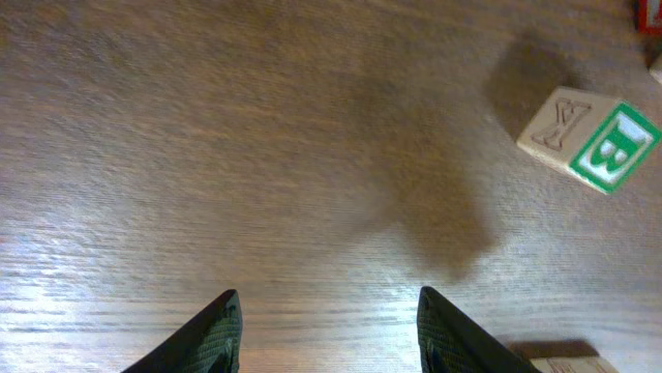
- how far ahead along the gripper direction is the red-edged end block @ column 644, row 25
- It's 82 mm.
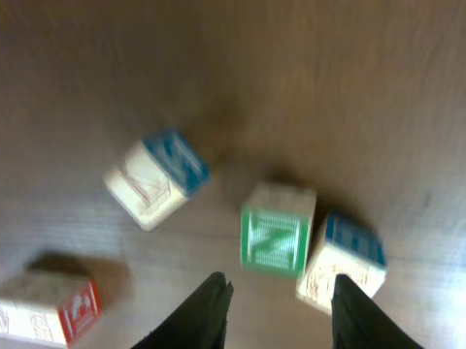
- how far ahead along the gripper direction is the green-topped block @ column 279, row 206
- It's 51 mm.
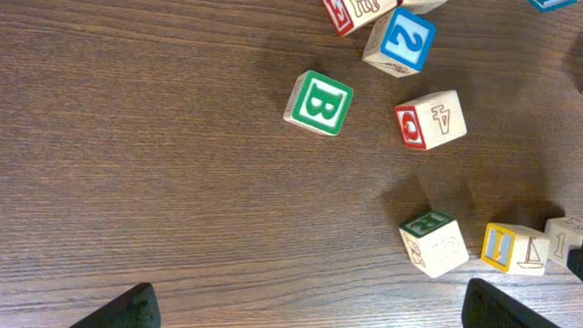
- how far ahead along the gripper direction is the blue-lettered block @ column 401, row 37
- It's 164 mm.
